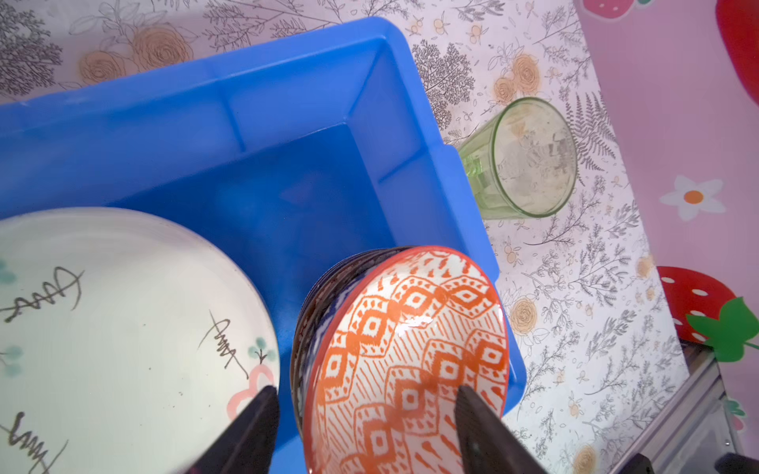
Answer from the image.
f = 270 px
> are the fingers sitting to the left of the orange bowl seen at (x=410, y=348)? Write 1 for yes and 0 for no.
1
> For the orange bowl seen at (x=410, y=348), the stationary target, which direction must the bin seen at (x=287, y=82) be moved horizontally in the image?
right
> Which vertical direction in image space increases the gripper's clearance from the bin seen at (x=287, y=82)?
down
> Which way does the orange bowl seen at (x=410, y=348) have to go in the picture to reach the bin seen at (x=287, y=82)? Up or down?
up
